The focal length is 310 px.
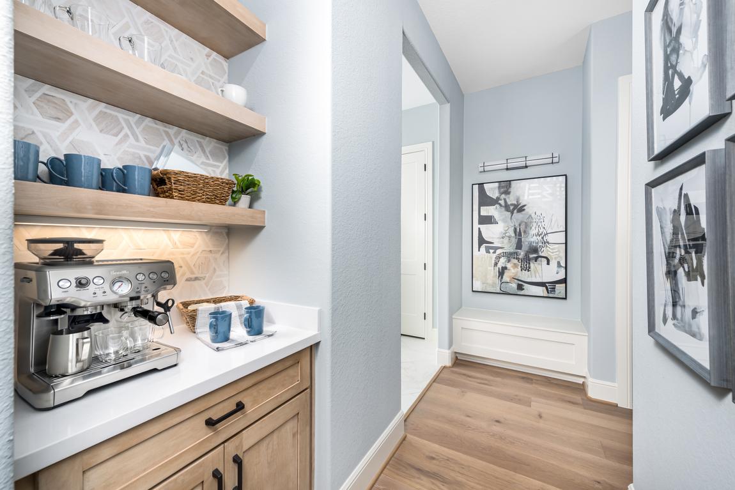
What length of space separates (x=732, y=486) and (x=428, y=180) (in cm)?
334

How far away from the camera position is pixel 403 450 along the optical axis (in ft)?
5.82

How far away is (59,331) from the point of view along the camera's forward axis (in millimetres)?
762

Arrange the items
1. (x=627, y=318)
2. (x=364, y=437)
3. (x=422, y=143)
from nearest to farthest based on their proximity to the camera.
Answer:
(x=364, y=437)
(x=627, y=318)
(x=422, y=143)

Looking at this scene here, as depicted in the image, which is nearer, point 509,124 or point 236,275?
point 236,275

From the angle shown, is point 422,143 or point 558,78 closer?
point 558,78

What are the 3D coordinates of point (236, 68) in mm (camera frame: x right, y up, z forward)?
(-655, 883, 1535)

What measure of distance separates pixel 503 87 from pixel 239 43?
9.07 ft

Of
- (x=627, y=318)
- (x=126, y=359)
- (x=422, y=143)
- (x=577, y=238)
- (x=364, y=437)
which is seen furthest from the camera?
(x=422, y=143)

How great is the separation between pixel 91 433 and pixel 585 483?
2.06 meters

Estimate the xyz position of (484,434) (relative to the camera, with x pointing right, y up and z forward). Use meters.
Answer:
(0.73, -1.18, 1.92)

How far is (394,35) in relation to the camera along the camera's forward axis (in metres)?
1.74

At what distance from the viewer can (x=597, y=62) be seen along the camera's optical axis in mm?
2307

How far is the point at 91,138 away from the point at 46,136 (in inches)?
4.6

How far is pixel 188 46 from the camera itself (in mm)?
1377

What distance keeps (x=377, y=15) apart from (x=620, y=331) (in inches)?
103

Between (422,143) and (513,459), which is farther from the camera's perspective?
(422,143)

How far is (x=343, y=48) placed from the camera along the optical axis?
130 cm

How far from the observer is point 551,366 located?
2660mm

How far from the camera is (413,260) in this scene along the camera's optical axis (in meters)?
3.84

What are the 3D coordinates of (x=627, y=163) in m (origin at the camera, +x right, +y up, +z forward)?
(1.86, 0.58, 2.20)

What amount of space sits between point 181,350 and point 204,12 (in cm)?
132

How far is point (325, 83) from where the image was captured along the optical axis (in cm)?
125
